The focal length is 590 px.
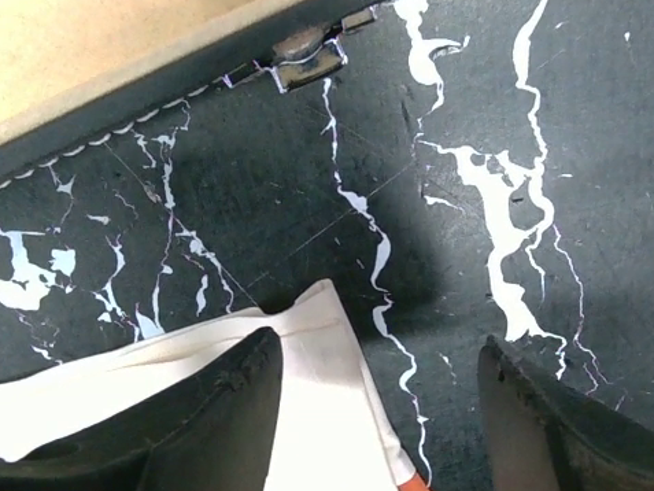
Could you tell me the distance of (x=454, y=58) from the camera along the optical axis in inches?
5.76

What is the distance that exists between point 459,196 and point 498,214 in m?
0.012

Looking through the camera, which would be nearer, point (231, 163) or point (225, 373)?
point (225, 373)

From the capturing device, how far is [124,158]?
15.2cm

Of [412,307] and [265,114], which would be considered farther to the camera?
[412,307]

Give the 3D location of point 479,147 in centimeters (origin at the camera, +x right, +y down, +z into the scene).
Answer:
(4.0, -2.6, 15.4)

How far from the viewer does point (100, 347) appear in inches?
6.71

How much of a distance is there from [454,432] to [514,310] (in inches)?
1.82

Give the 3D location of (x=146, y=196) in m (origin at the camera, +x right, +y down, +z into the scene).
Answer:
(-0.045, -0.012, 0.156)

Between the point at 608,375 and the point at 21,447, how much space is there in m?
0.181

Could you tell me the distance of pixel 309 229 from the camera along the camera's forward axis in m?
0.160

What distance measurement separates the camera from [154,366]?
172 millimetres

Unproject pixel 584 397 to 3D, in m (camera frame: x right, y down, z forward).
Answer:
(0.043, 0.025, 0.095)

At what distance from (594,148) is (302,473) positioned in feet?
0.423

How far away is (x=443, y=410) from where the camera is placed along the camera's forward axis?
18.3cm

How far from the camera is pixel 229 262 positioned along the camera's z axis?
0.535 feet

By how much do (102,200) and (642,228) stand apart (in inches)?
5.84

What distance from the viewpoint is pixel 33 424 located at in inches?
6.96

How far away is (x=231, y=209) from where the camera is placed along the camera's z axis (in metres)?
0.158

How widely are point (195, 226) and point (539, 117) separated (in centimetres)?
9.4
